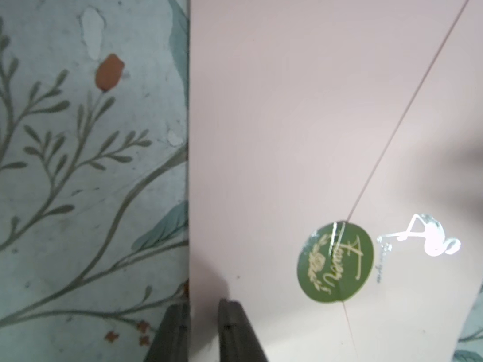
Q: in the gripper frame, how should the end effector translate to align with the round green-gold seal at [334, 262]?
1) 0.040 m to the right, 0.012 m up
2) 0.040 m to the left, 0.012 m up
1)
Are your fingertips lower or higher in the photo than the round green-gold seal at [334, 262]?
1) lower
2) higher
1)
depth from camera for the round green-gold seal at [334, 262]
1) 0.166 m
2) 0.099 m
2)
